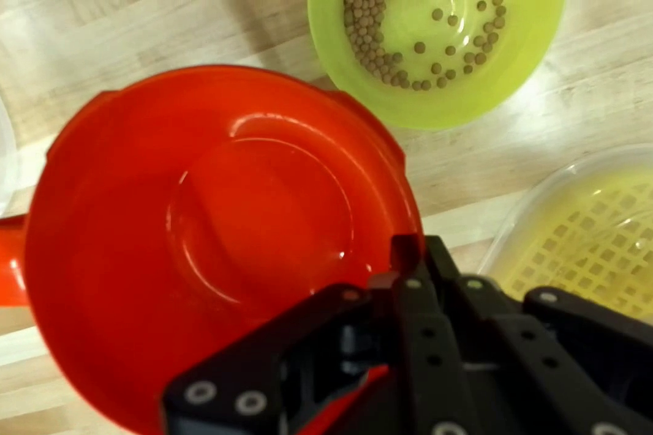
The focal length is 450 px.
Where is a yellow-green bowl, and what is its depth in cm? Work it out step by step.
Position in the image: (438, 107)
Opposite edges: (322, 64), (538, 64)
Span in the image = 538 - 322 = 216 px
Actual span: about 10.8 cm
Depth = focal length * actual span / span in the image = 450 * 10.8 / 216 = 22.5 cm
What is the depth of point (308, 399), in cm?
10.6
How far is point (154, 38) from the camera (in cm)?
27.7
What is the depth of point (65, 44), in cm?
28.4
